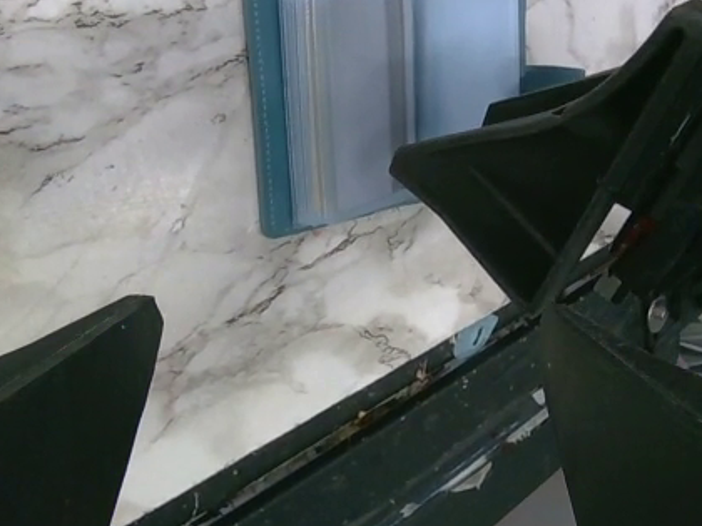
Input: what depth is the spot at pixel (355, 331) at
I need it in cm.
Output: 32.3 centimetres
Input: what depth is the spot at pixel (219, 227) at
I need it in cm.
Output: 26.5 centimetres
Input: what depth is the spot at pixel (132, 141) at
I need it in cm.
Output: 23.5 centimetres
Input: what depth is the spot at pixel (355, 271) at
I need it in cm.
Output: 31.3 centimetres
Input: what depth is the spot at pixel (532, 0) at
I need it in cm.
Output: 34.1 centimetres
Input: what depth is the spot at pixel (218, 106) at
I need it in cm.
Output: 25.1 centimetres
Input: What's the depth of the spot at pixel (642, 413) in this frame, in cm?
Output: 9.1 centimetres
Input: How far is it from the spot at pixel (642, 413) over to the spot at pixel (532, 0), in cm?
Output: 30.3 centimetres
